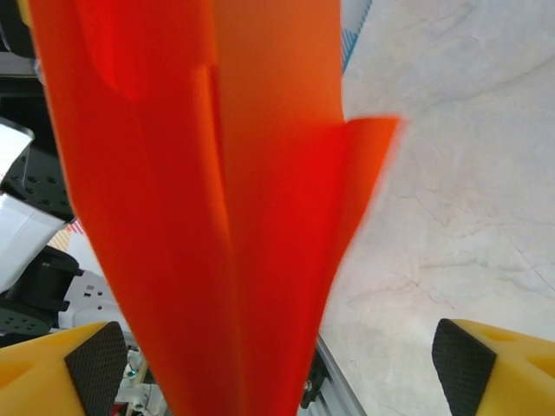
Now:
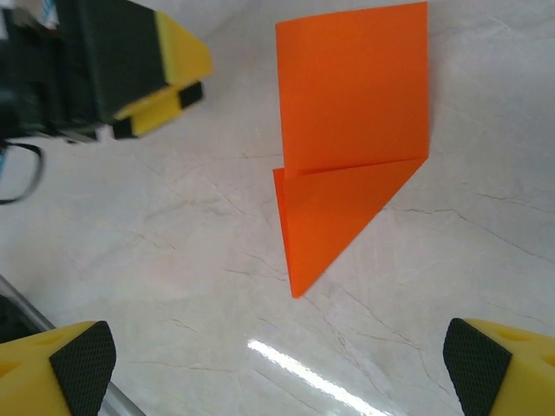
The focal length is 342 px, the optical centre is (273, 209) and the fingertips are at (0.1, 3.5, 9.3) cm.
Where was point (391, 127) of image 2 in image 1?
out of view
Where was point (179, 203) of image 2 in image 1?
[466, 261]
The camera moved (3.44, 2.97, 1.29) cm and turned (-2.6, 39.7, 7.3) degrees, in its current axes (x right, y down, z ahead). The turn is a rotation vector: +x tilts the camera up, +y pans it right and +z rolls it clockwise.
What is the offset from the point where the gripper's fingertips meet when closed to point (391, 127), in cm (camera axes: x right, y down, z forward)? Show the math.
Match in image 1: out of view, so can't triangulate
Depth by eye ≈ 22.3 cm
Right of the camera = (x - centre x) × depth / focal length = (391 - 273) × 22.3 / 342 = 7.7 cm
Down from the camera = (y - centre y) × depth / focal length = (127 - 209) × 22.3 / 342 = -5.3 cm
From the fingertips = (right, down, depth) - fingertips = (7.7, -5.3, 22.3) - (0.1, 3.5, 9.3) = (7.6, -8.8, 13.0) cm
Between the fingers? no
